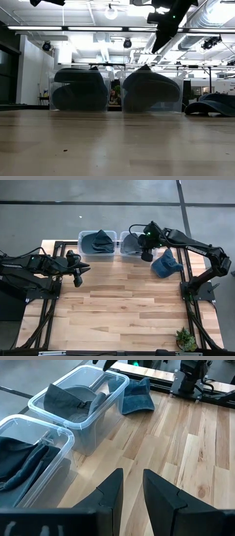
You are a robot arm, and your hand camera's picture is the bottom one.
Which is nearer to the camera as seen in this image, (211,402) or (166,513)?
(166,513)

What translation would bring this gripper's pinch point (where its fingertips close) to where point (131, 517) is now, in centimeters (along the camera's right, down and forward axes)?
(2.1, 14.6, 26.4)

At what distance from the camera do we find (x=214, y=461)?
0.466 meters

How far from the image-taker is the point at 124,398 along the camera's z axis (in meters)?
0.593

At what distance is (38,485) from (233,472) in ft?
1.629

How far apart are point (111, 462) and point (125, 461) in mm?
41

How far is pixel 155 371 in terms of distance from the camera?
782 mm

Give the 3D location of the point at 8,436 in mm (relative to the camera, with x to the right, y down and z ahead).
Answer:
(-258, -26, 377)

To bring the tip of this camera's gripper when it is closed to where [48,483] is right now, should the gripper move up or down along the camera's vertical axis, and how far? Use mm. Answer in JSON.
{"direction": "down", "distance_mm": 47}

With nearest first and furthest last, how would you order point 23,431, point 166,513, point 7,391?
point 166,513 < point 23,431 < point 7,391

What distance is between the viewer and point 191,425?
561mm

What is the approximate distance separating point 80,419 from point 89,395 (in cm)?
12.0

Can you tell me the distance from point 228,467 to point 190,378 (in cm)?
36.5

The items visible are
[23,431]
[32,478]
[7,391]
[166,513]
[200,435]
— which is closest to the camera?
[166,513]

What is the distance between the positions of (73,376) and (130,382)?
0.212m

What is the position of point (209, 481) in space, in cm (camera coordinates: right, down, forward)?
(25.1, 9.3, 42.5)

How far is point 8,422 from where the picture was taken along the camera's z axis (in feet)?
1.217

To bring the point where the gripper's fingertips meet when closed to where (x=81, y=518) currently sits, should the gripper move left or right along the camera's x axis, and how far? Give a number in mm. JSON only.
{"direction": "left", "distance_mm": 21}

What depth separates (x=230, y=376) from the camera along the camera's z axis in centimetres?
233.3

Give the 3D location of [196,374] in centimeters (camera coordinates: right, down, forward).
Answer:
(29.4, -27.4, 58.0)

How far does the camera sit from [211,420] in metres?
0.580

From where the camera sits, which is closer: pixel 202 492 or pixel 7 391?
pixel 202 492

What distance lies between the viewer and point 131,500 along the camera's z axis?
15.65 inches

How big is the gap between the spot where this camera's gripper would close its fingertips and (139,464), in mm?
360

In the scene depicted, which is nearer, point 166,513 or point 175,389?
point 166,513

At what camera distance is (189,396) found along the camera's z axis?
0.638m

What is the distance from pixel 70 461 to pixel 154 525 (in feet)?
1.053
